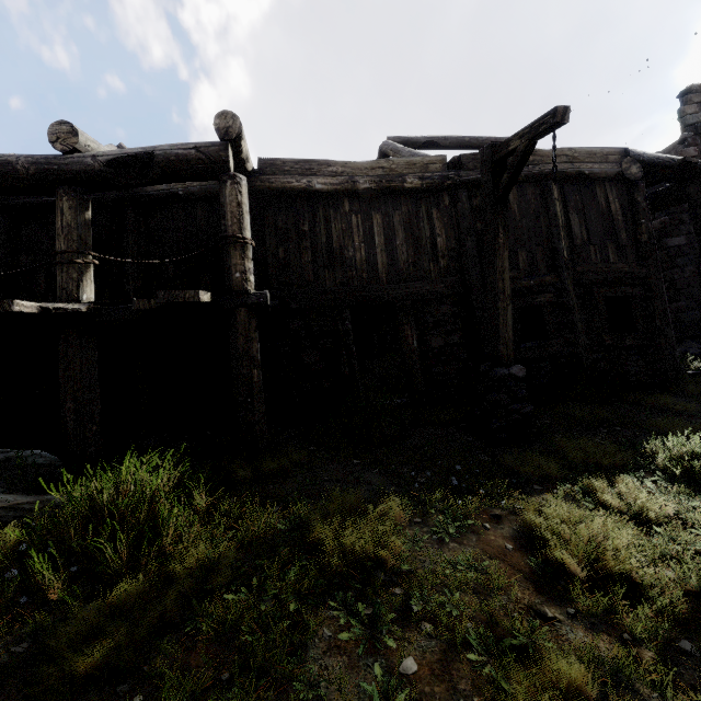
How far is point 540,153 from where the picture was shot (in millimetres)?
8508

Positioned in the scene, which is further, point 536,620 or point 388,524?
point 388,524

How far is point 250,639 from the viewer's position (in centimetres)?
235

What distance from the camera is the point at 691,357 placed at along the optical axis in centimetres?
1106

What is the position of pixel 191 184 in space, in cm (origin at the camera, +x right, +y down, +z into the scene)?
(-328, -342, 722)

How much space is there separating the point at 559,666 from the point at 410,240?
7.33 m

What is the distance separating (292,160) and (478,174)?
4274mm

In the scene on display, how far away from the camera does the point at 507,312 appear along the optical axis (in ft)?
19.2

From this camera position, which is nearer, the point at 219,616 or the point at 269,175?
the point at 219,616

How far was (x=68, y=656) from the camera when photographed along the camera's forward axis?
2240 mm

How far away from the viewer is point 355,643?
2383 mm

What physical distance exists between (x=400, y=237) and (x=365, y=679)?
7492 millimetres

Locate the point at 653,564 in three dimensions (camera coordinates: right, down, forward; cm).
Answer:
(256, 181, 296)

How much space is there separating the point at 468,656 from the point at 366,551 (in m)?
1.06

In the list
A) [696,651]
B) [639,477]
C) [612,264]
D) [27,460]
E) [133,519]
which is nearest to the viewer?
[696,651]

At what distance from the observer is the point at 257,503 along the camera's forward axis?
3.92m

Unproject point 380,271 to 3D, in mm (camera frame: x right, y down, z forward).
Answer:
(675, -1780, 7855)

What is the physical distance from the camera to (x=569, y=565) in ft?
9.71

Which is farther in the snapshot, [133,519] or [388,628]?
[133,519]

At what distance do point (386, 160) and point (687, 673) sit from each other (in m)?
8.66

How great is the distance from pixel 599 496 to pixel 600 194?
806cm

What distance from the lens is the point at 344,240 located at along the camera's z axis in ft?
25.6

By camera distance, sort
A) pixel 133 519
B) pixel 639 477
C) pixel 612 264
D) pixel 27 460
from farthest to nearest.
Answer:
pixel 612 264, pixel 639 477, pixel 27 460, pixel 133 519
